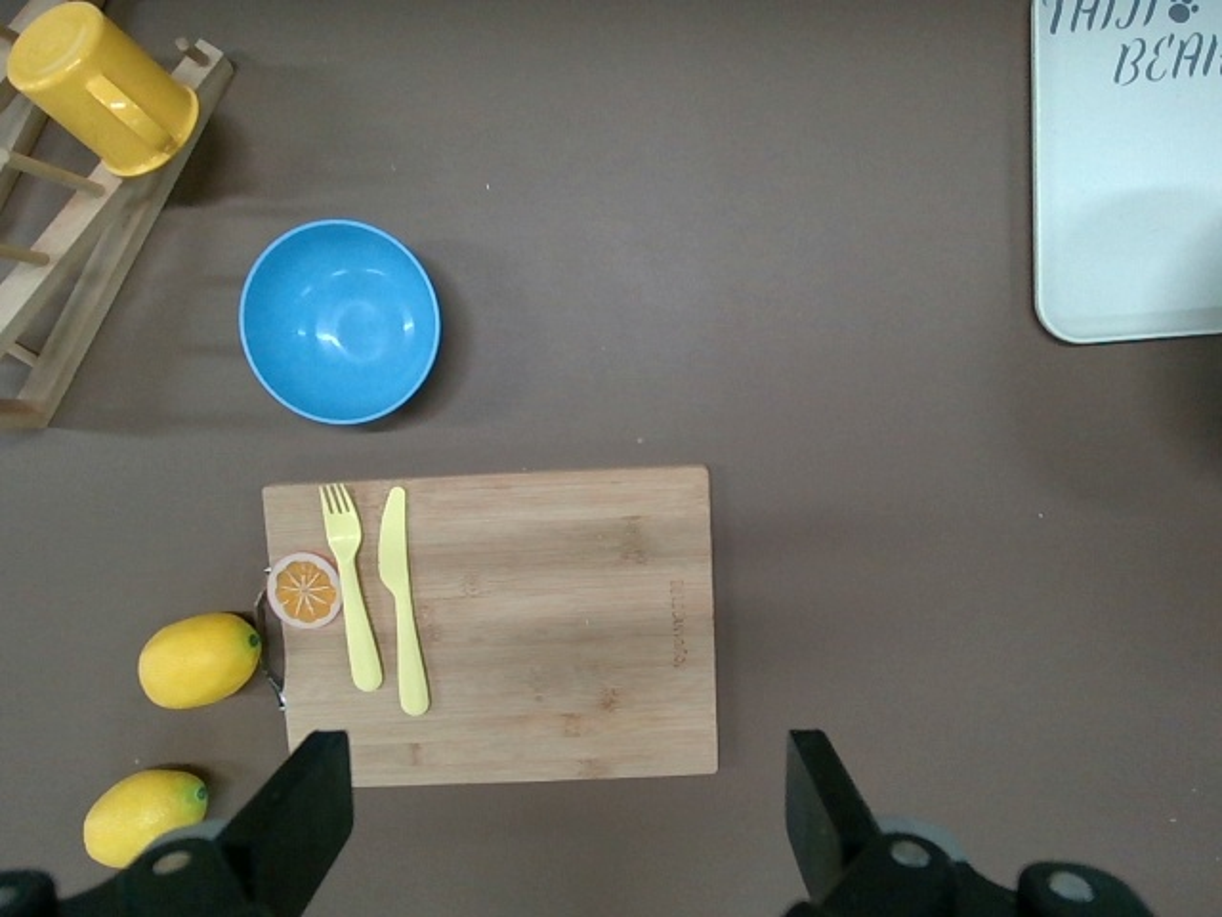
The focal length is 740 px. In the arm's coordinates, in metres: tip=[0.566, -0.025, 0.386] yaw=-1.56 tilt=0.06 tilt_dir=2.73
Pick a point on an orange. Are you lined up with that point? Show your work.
Orange: pixel (302, 583)
Going straight down, the gripper lands at: (615, 478)
Gap right in the picture ~ -0.234 m
Gap up in the picture ~ -0.072 m
Picture right, in the arm's axes = (cos(yaw), sin(yaw)) = (cos(-1.56), sin(-1.56)) = (0.011, -1.000)
Picture up, in the arm's axes = (-sin(yaw), cos(yaw)) = (1.000, 0.011)
Move = gap right * picture right + gap up * picture up = -0.234 * (0.011, -1.000) + (-0.072) * (1.000, 0.011) = (-0.075, 0.233) m
New position = tip + move = (0.566, -0.025) + (-0.075, 0.233) = (0.491, 0.208) m
Distance to move = sqrt((-0.075)**2 + 0.233**2) = 0.245 m
Lined up (within 0.02 m)? 0.245 >= 0.02, so no
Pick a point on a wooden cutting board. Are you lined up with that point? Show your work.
Wooden cutting board: pixel (562, 583)
Going straight down, the gripper lands at: (615, 478)
Gap right in the picture ~ -0.041 m
Gap up in the picture ~ -0.078 m
Picture right, in the arm's axes = (cos(yaw), sin(yaw)) = (cos(-1.56), sin(-1.56)) = (0.011, -1.000)
Picture up, in the arm's axes = (-sin(yaw), cos(yaw)) = (1.000, 0.011)
Move = gap right * picture right + gap up * picture up = -0.041 * (0.011, -1.000) + (-0.078) * (1.000, 0.011) = (-0.078, 0.040) m
New position = tip + move = (0.566, -0.025) + (-0.078, 0.040) = (0.488, 0.015) m
Distance to move = sqrt((-0.078)**2 + 0.040**2) = 0.088 m
Lined up (within 0.02 m)? 0.088 >= 0.02, so no
